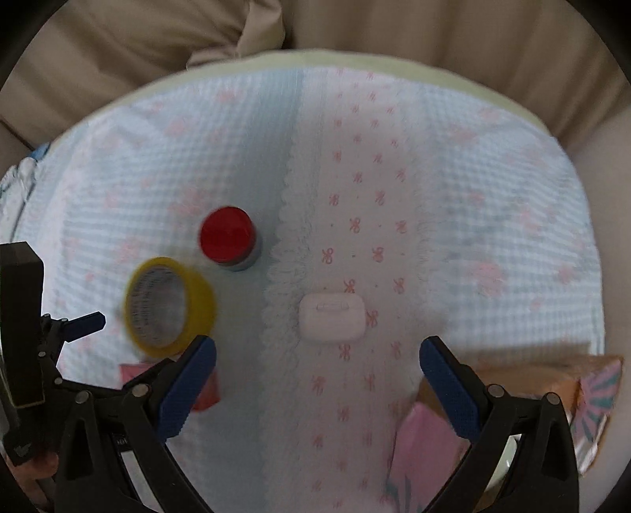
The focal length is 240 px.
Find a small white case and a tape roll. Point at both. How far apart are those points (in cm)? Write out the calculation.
Small white case: at (331, 317), depth ≈ 20.4 cm
Tape roll: at (169, 306), depth ≈ 21.6 cm
Difference in the image plane ≈ 16.5 cm
Depth difference = 21.6 - 20.4 = 1.2 cm
Distance = sqrt(difference in the image plane^2 + depth difference^2) = sqrt(16.5^2 + 1.2^2) = 16.5 cm
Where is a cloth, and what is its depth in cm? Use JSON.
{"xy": [493, 197], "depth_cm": 23.4}
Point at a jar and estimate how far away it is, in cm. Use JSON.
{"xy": [228, 238], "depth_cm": 19.7}
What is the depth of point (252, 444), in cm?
18.2
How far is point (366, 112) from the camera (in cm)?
26.7
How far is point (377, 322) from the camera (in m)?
0.209
